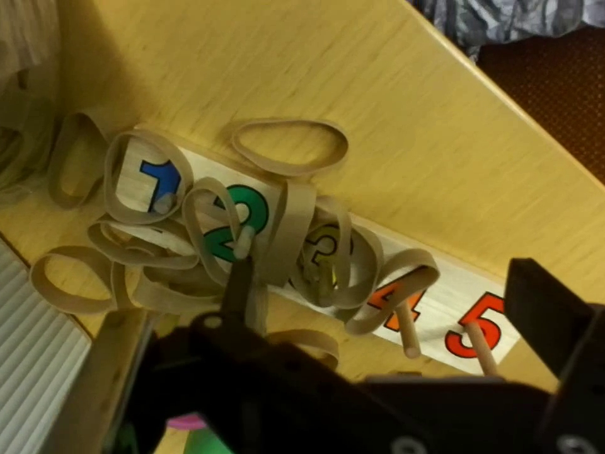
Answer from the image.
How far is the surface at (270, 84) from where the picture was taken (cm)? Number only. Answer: 20.9
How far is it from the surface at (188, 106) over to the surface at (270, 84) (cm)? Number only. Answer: 4.0
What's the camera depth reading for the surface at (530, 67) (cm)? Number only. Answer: 33.6
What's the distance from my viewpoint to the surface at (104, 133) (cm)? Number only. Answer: 21.1
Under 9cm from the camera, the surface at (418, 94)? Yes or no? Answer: no
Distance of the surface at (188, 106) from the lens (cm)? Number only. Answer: 21.6
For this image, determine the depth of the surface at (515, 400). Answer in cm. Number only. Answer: 8.9
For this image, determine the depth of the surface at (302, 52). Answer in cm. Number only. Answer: 20.3
